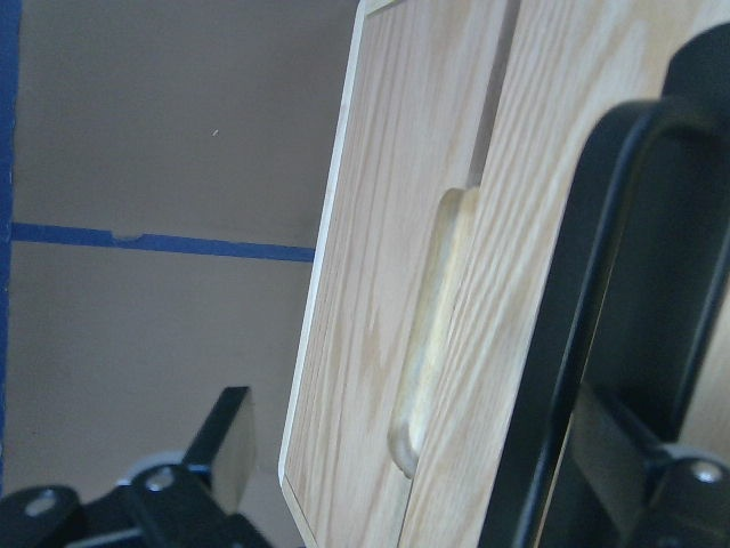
Sideways and up-down adjustment to point the claw at the recessed groove? (in centimetres)
right 1.4, up 0.4
How far off is the recessed groove from whoever took this picture? (in centimetres) Just the number.
22.4
